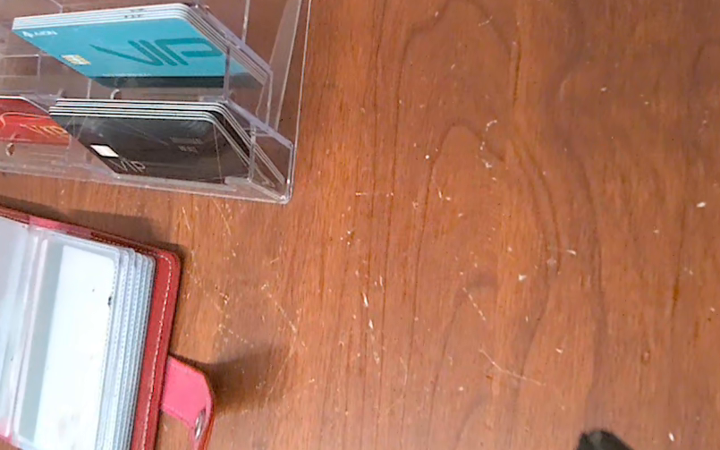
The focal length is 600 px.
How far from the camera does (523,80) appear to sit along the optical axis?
8.53 inches

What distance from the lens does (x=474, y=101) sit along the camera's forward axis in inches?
8.76

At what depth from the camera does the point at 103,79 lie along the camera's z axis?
0.24 meters

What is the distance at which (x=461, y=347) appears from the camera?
225 mm

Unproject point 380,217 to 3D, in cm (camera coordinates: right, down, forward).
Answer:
(0.6, -0.4, 23.6)

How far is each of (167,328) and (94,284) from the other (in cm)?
3.9

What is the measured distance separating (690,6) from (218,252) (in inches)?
7.62

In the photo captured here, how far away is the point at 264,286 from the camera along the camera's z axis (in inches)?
10.01

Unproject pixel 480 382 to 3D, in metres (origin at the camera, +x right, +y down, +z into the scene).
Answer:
(0.038, 0.048, 0.222)

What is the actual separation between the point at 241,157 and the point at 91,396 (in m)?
0.12

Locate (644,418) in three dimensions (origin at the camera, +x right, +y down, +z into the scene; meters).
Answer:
(0.082, 0.051, 0.205)

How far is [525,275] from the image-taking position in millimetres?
217

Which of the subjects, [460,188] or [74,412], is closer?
[460,188]

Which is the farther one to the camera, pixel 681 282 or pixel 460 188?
pixel 460 188

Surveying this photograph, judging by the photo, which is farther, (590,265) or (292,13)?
(292,13)

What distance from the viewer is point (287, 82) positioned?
25.1cm

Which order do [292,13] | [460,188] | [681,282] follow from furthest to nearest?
[292,13]
[460,188]
[681,282]

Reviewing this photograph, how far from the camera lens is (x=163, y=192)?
27.6 cm

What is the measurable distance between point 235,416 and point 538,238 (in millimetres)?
138

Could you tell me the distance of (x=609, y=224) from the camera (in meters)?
0.21

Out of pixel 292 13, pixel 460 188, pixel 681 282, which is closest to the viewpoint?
pixel 681 282
